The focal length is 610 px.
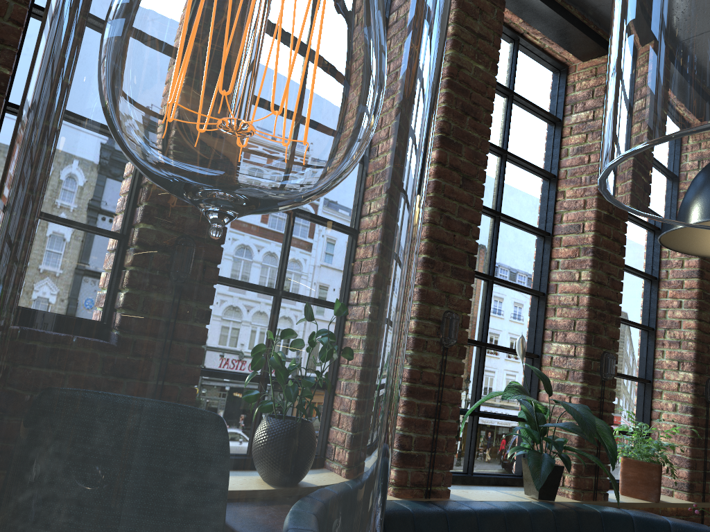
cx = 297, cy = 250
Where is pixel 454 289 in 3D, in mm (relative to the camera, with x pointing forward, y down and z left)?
(2580, 165, -666)

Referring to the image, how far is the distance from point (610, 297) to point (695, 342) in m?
1.04

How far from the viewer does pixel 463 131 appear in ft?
8.75

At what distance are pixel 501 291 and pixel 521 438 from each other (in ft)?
2.60

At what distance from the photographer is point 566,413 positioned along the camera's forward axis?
3.12 metres

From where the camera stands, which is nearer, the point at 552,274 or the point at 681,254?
the point at 552,274

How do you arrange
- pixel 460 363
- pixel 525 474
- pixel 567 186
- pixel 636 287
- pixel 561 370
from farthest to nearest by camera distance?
pixel 636 287, pixel 567 186, pixel 561 370, pixel 525 474, pixel 460 363

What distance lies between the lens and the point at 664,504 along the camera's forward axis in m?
3.42

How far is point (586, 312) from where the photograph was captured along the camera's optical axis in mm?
3159

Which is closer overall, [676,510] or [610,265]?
[610,265]

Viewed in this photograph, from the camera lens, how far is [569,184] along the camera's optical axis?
3414mm

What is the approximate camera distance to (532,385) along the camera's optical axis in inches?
130

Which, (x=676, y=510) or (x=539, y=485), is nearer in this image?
(x=539, y=485)

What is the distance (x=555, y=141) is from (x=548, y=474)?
188cm

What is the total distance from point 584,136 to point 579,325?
1.06 meters

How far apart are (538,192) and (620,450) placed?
173 cm

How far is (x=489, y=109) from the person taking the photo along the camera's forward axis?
2.78 m

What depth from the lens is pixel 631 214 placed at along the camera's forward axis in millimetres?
3939

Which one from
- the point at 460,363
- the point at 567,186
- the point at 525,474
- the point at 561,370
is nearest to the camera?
the point at 460,363

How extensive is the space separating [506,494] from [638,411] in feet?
5.43

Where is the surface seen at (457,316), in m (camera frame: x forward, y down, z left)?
(2.50, 0.27, -0.66)

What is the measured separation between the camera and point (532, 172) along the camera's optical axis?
3419 mm

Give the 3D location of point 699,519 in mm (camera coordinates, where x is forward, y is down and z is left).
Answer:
(3699, 1634, -2440)
